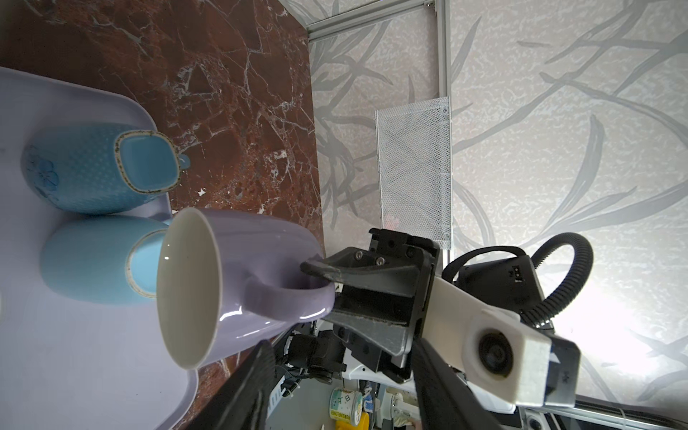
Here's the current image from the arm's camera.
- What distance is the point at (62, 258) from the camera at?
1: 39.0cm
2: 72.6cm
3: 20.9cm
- 3
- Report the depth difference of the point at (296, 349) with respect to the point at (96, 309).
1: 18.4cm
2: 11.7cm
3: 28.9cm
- 3
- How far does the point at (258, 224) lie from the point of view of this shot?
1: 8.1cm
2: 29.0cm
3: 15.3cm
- 3
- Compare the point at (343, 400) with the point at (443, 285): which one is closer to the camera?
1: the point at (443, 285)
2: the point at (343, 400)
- 1
